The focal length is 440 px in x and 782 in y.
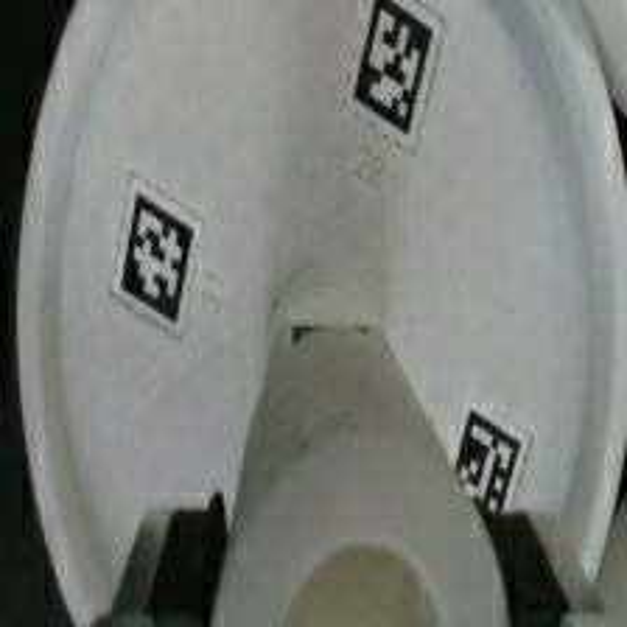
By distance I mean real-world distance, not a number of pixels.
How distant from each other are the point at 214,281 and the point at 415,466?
0.101 m

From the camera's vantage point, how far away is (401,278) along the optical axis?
152 millimetres

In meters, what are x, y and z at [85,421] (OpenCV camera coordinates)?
(-0.081, 0.022, 0.155)

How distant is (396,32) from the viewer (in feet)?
0.464

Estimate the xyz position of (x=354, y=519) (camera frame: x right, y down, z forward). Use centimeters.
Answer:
(0.5, 1.7, 6.2)

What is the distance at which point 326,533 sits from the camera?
0.062 meters

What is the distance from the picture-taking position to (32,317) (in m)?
0.141

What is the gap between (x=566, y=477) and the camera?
6.29 inches

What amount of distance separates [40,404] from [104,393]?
1.9cm

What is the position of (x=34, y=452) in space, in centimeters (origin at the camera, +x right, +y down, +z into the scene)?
(-9.3, 2.6, 14.5)

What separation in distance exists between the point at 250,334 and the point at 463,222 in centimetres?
7.6

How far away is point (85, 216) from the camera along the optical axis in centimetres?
14.7

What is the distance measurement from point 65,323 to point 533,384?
16.2 cm

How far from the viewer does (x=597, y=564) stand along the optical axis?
0.153 meters

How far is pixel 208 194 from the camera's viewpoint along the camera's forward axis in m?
0.148

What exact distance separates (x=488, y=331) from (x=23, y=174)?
0.534 feet

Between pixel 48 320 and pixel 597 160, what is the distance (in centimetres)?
17.8

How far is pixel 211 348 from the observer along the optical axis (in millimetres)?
154
